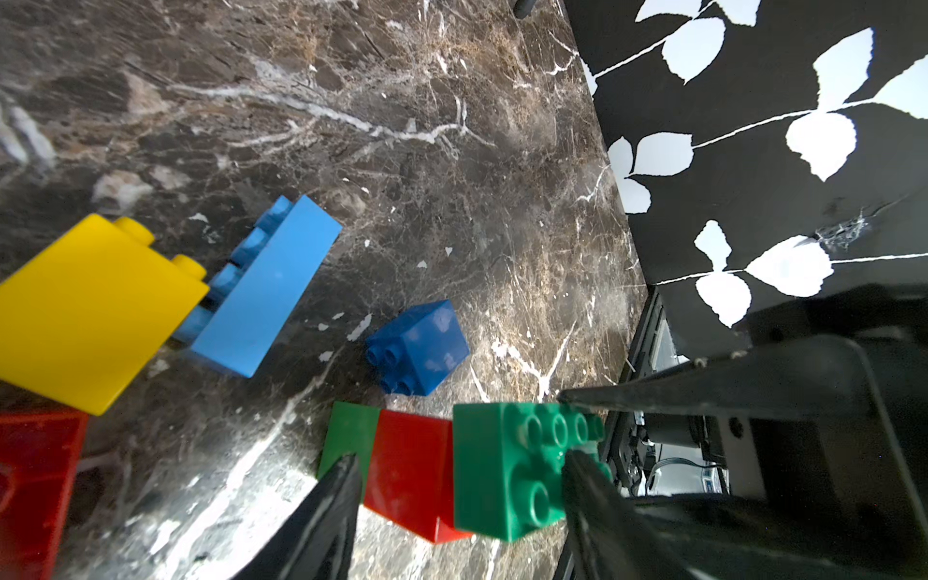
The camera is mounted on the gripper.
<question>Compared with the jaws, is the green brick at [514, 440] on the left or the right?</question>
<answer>Right.</answer>
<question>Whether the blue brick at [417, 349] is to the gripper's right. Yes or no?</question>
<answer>No.</answer>
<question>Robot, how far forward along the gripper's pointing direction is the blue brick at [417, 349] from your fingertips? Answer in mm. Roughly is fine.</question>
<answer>64 mm.</answer>
